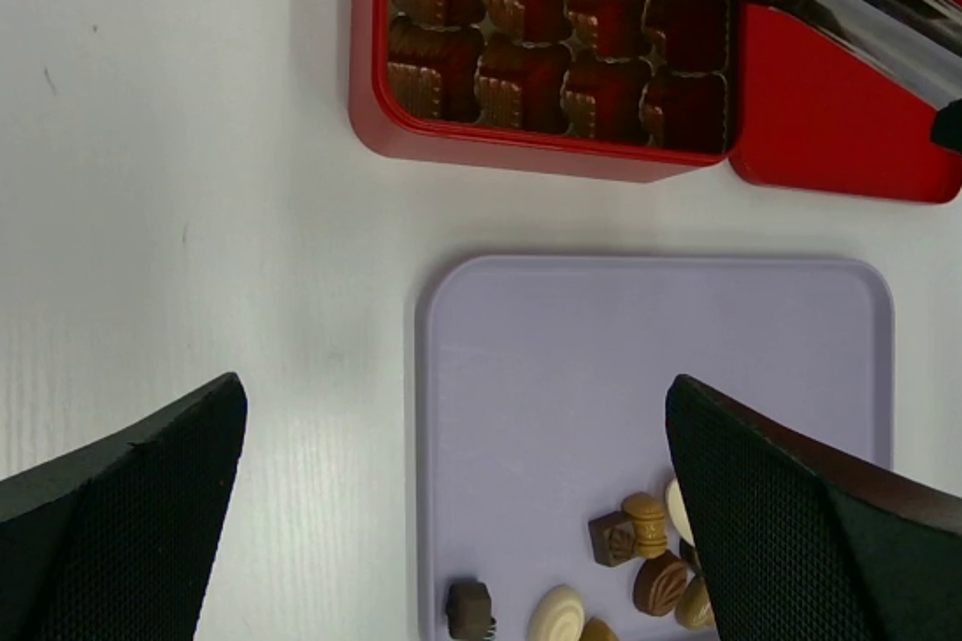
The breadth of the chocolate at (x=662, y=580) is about 25 mm.
